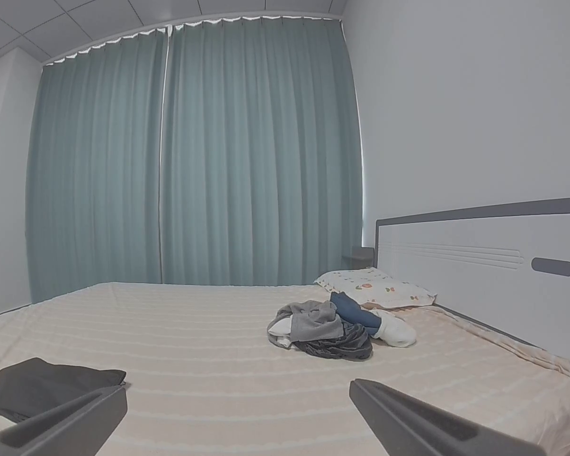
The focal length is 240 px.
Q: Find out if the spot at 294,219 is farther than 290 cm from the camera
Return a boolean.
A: false
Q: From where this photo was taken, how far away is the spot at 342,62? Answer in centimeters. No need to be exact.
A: about 213 cm
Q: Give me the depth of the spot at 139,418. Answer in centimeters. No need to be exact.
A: about 30 cm
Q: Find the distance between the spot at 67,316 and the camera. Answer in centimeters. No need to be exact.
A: about 72 cm
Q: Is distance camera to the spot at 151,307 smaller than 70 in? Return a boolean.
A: true
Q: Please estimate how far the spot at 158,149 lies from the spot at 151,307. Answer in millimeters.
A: about 1481 mm
